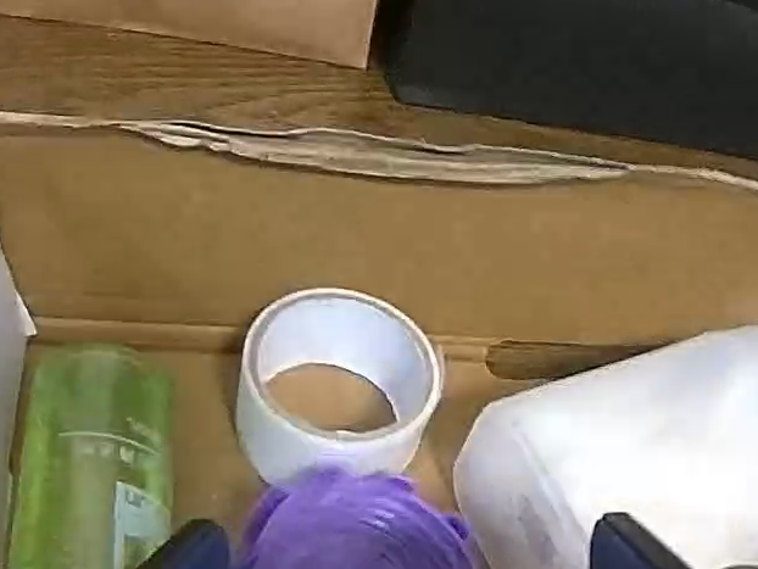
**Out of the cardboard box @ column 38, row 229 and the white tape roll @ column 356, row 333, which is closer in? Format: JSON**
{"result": "cardboard box"}

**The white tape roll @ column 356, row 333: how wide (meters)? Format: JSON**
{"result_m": 0.046}

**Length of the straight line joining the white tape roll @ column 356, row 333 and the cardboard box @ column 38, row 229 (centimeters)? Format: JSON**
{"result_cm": 7.7}

